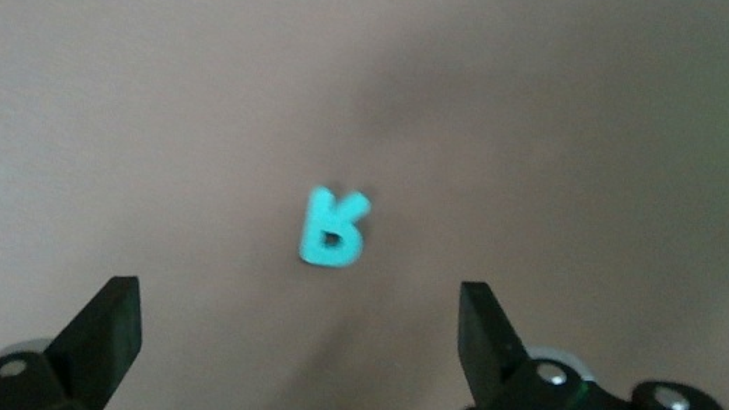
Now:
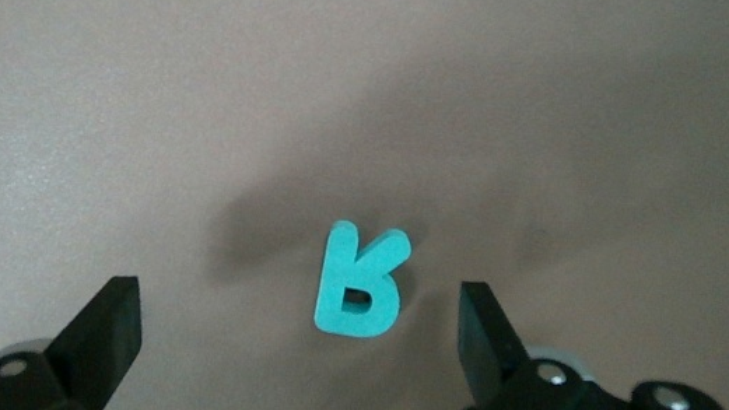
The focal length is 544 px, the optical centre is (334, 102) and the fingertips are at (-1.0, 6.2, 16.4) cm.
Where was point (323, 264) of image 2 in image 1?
[305, 216]
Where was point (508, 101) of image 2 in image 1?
[440, 103]
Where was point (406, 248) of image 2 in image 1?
[367, 204]
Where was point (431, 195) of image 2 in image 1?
[385, 166]
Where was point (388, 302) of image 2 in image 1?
[354, 242]
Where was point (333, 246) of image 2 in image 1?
[313, 203]
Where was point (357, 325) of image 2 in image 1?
[332, 257]
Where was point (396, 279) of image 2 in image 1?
[360, 225]
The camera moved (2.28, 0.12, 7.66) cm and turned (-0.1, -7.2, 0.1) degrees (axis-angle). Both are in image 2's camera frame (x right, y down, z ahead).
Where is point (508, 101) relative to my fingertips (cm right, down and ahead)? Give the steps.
In image 1: (440, 103)
Lens distortion: small
With the camera's turn undone = (440, 103) rotated by (0.1, 7.2, -0.1) degrees = (513, 102)
Disparity in x = 513 - 508 = 5 px, too small to triangulate
Depth by eye ≈ 16.6 cm
Right of the camera = (x - centre x) * depth / focal length = (508 - 334) * 16.6 / 544 = 5.3 cm
Down from the camera = (y - centre y) * depth / focal length = (101 - 102) * 16.6 / 544 = 0.0 cm
Offset = (right, down, depth) - fingertips = (5.3, 0.0, 16.6) - (-1.0, 6.2, 16.4) = (6.3, -6.2, 0.2) cm
If I closed now, would that point be between the fingertips? no
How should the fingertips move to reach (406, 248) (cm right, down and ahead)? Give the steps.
In image 1: (367, 204)
Lens distortion: small
With the camera's turn undone = (367, 204) rotated by (0.1, 7.2, -0.1) degrees = (437, 204)
Disparity in y = 204 - 248 = -44 px
Pixels from centre = 204 - 102 = 102 px
Depth = (focal length * move down - pixels from centre * move ahead) / disparity = (544 * 0.12 - 102 * 7.66) / (-44) = (65.28 - 781.32) / (-44) = -716.04 / (-44) = 16.3 cm
Right of the camera = (x - centre x) * depth / focal length = (406 - 334) * 16.3 / 544 = 2.2 cm
Down from the camera = (y - centre y) * depth / focal length = (248 - 102) * 16.3 / 544 = 4.4 cm
Offset = (right, down, depth) - fingertips = (2.2, 4.4, 16.3) - (-1.0, 6.2, 16.4) = (3.2, -1.8, -0.1) cm
If I closed now, would that point be between the fingertips? maybe
